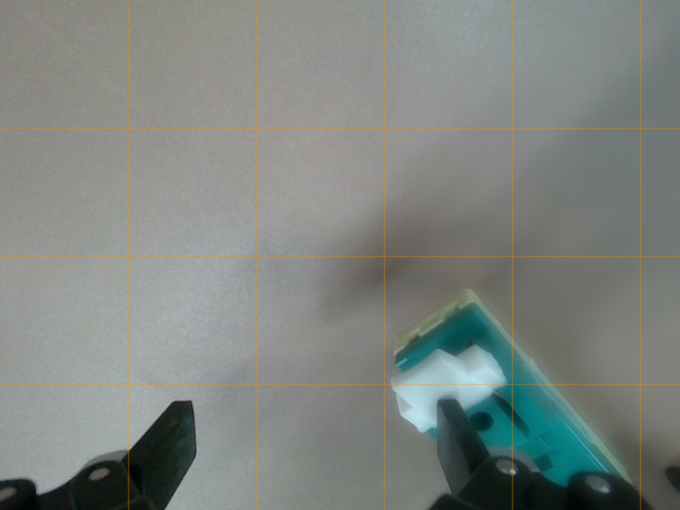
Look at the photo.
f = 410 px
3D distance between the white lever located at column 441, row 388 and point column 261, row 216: 0.112 m
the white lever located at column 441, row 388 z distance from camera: 0.150 m
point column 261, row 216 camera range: 0.199 m
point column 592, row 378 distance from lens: 0.188 m
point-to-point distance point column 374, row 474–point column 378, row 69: 0.207 m
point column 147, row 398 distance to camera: 0.245 m
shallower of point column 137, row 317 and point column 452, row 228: point column 452, row 228
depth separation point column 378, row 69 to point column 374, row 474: 0.057 m
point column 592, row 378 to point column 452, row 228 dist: 0.096 m
